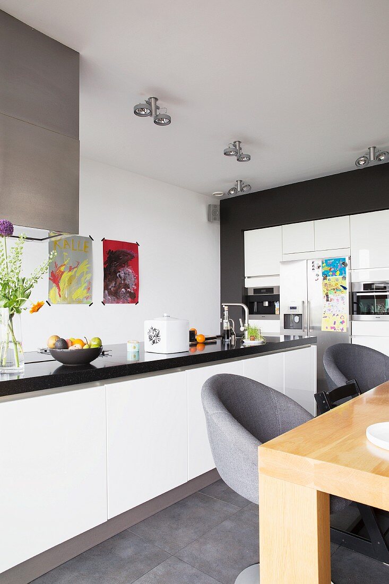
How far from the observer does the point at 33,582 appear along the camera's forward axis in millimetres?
1742

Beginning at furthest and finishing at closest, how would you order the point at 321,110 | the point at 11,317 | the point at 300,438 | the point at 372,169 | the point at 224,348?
the point at 372,169 > the point at 321,110 > the point at 224,348 > the point at 11,317 > the point at 300,438

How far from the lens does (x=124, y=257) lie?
191 inches

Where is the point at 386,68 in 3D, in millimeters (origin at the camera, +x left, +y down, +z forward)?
(-1308, -1523, 2871)

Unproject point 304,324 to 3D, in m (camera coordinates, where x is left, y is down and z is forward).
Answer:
(-1.36, 0.40, 5.20)

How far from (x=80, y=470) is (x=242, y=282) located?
14.3ft

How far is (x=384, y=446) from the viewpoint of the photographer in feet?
3.83

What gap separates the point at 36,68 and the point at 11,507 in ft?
7.33

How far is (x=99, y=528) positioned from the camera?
79.5 inches

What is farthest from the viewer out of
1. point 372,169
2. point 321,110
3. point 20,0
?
point 372,169

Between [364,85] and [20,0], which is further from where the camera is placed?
[364,85]

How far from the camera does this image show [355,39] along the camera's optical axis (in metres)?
2.55

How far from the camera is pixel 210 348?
2760 mm

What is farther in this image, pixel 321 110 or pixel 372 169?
pixel 372 169

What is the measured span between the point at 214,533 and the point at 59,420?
102 centimetres

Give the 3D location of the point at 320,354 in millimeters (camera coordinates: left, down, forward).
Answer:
(-1553, 770, 5191)

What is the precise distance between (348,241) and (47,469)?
421cm

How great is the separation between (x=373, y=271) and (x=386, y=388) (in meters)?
2.96

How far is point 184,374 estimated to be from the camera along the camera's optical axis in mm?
2385

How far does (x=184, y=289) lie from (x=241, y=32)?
3.51m

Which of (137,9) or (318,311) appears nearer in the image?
(137,9)

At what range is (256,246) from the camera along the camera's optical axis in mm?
5809

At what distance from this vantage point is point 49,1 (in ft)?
7.17
